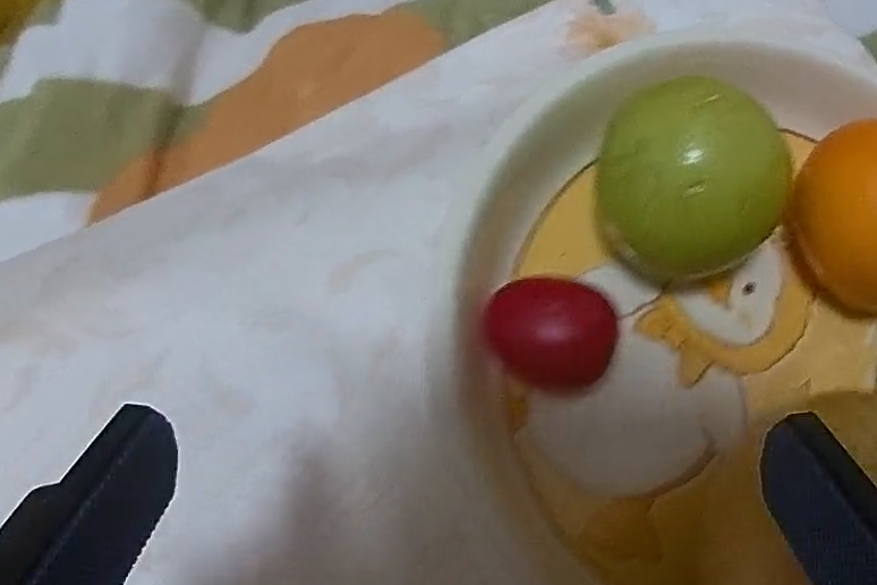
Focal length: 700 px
Of the red fruit seen at (548, 331) and the orange seen at (876, 219), the narrower object in reality is the red fruit.
To place the red fruit seen at (548, 331) at the orange seen at (876, 219), the robot would have to move it horizontally to the right in the image.
The orange seen at (876, 219) is the target; the vertical direction the red fruit seen at (548, 331) needs to travel in the image is up.
